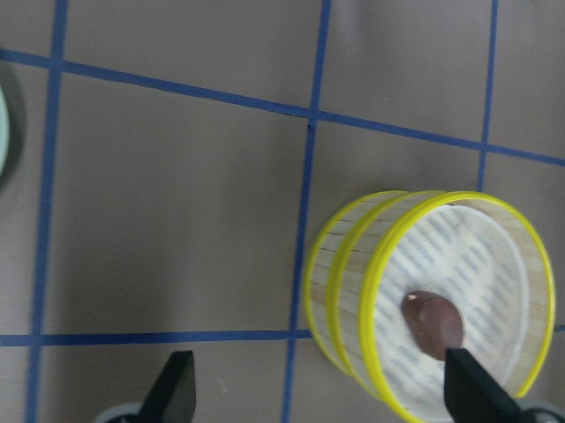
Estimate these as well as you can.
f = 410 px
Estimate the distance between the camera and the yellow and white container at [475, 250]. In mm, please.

That's 417mm.

